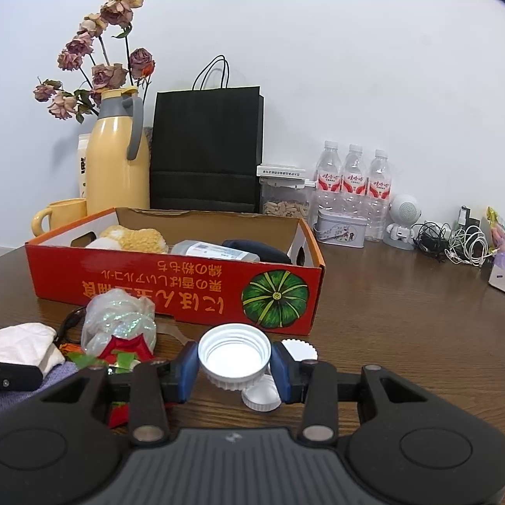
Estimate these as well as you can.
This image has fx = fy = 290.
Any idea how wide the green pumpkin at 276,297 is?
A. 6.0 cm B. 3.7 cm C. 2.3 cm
A
